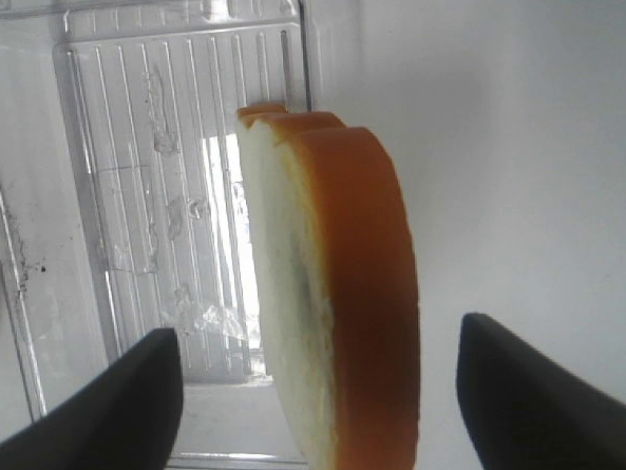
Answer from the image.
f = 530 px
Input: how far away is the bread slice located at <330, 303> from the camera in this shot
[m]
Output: 0.112
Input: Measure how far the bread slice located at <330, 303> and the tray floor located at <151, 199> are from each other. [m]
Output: 0.165
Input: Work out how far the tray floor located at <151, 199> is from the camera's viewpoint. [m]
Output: 0.252
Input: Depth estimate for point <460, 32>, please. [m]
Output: 0.214
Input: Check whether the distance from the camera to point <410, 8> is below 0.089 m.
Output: no
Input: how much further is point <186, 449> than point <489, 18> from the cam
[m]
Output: 0.075
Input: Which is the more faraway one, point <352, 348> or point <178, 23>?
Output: point <178, 23>
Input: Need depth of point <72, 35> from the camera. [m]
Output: 0.236
